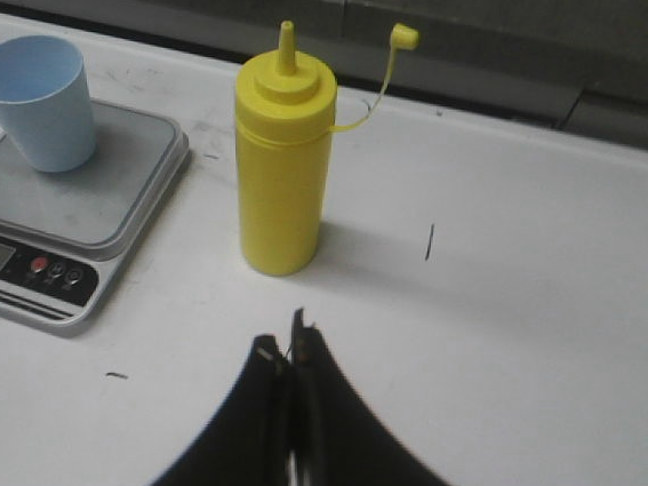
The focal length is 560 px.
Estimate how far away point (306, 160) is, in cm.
33.9
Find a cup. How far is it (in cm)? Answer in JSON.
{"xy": [29, 80], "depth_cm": 43.1}
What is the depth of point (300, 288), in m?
0.436
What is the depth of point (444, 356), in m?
0.406
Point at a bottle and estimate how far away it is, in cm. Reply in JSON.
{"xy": [286, 87], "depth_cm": 31.3}
